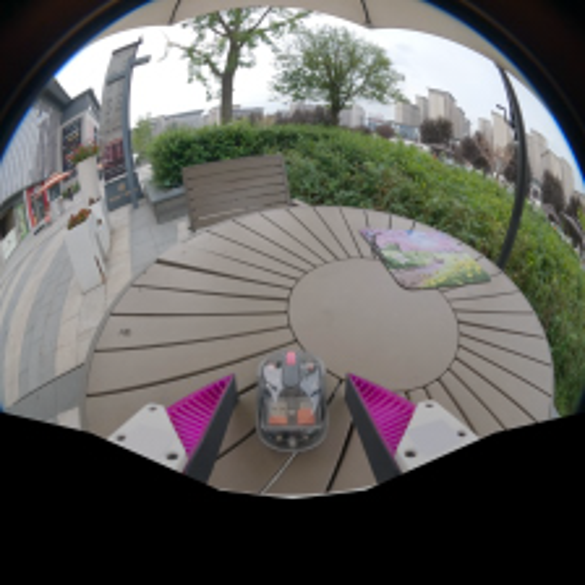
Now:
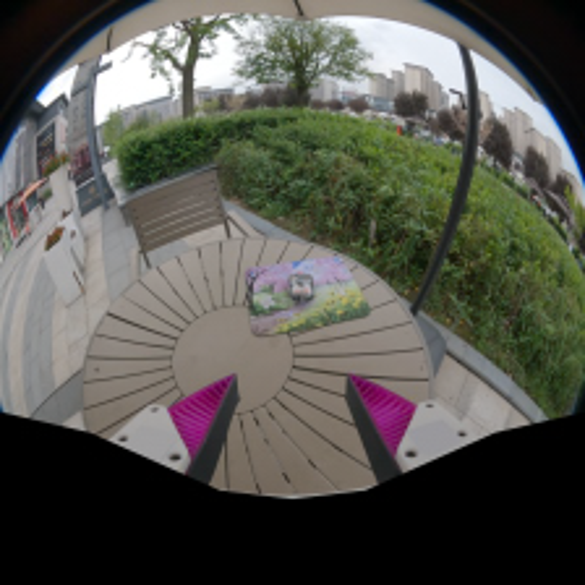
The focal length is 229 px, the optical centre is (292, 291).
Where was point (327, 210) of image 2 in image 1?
hidden
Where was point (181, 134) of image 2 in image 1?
[222, 137]
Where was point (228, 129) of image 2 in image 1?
[268, 140]
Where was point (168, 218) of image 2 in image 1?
[228, 194]
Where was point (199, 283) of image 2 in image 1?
[303, 235]
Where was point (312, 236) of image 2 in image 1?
hidden
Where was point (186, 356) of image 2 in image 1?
[314, 309]
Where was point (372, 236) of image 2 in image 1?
hidden
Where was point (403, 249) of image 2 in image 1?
hidden
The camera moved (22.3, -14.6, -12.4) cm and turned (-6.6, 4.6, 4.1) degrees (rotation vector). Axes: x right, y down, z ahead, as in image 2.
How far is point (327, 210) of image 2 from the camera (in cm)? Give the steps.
Same point in image 1: hidden, so can't triangulate
Depth by eye ≈ 193.3 cm
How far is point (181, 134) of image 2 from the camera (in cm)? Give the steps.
Same point in image 1: (222, 137)
Lens distortion: too large to triangulate
Depth by eye ≈ 243.9 cm
